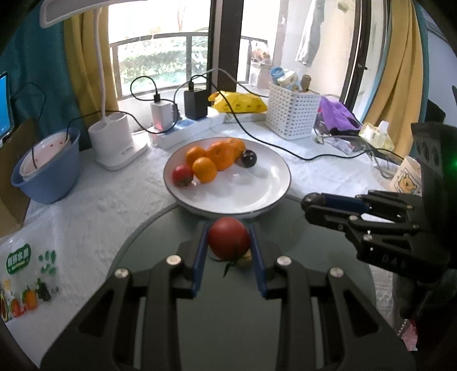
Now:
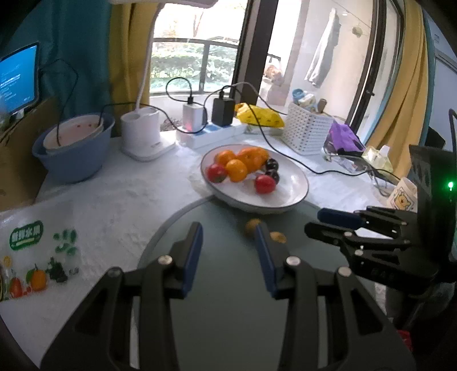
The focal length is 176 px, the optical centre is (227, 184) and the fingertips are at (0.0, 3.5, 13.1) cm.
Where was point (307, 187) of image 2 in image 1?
[289, 180]
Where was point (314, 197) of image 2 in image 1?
[301, 189]
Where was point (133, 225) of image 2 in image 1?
[101, 241]
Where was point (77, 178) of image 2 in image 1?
[54, 198]
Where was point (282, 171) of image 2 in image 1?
[261, 163]
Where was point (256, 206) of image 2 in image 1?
[222, 213]
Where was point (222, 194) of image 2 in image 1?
[182, 202]
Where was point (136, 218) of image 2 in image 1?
[104, 233]
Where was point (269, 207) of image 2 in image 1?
[241, 212]
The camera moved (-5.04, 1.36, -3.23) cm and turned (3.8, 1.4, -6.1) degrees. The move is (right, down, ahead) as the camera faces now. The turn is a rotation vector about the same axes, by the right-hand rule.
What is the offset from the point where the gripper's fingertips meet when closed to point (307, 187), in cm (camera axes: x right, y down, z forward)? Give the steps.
Same point in image 1: (289, 180)
Lens distortion: too large to triangulate
Depth by eye ≈ 25.6 cm
Right of the camera ≈ 12.6 cm
Down from the camera ≈ 0.4 cm
Offset = (right, down, depth) - fingertips = (12.6, 0.4, 25.6) - (0.0, 3.5, 13.1) = (12.6, -3.1, 12.5) cm
Between the fingers? no
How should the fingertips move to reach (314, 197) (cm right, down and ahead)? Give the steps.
Same point in image 1: (301, 189)
Lens distortion: too large to triangulate
Depth by eye ≈ 29.4 cm
Right of the camera ≈ 15.9 cm
Down from the camera ≈ 2.3 cm
Offset = (right, down, depth) - fingertips = (15.9, 2.3, 29.4) - (0.0, 3.5, 13.1) = (15.9, -1.2, 16.3) cm
Between the fingers? no
